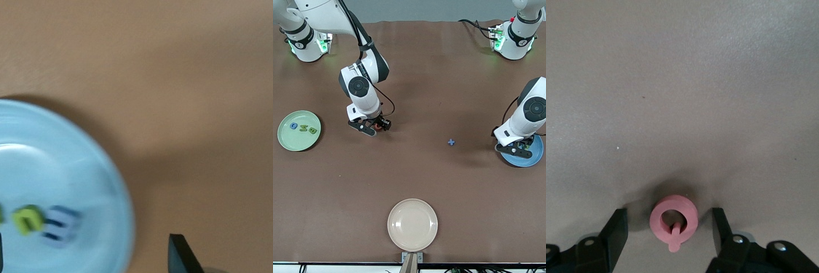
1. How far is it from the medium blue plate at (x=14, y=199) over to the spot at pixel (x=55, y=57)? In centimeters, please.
12.6
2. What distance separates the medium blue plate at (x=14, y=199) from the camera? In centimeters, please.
23.4
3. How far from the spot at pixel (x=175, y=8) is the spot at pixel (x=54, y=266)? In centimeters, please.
23.6
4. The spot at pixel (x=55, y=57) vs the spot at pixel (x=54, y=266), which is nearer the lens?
spot at pixel (x=55, y=57)
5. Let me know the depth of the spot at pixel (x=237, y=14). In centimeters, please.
20.6
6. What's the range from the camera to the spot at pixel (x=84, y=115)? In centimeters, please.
22.1
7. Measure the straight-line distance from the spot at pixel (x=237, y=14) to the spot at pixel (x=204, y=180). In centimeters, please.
12.5
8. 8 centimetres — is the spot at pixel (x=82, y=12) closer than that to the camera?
nope
